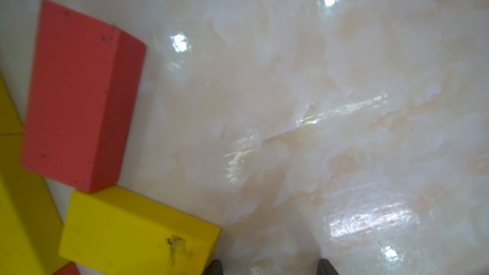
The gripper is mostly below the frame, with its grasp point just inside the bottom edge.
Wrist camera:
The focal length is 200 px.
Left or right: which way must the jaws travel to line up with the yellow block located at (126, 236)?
left

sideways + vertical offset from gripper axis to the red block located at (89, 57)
left: 0.07m, up: 0.09m

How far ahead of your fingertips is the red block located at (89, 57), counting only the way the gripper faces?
0.02m

